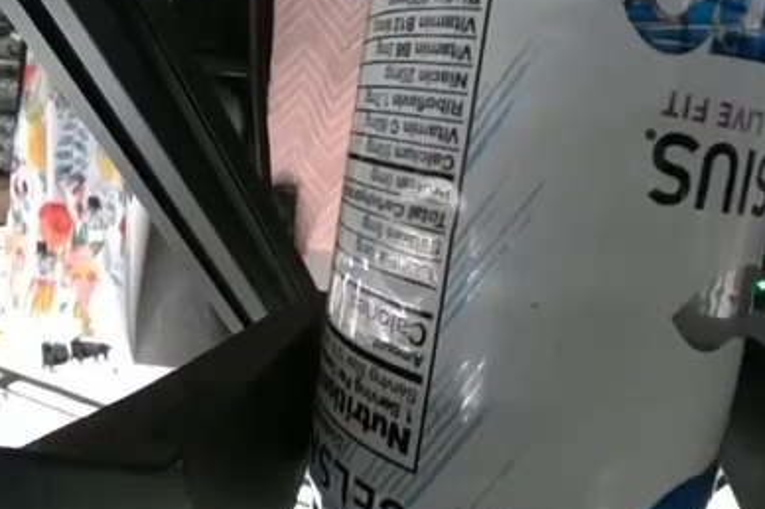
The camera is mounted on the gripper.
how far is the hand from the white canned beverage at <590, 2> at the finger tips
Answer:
5.8 cm
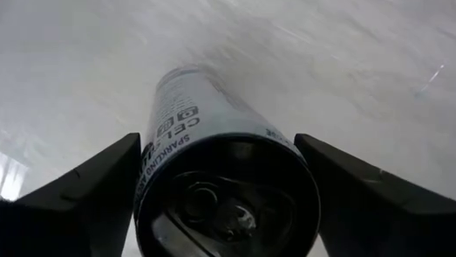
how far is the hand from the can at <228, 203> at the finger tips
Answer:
2.9 cm
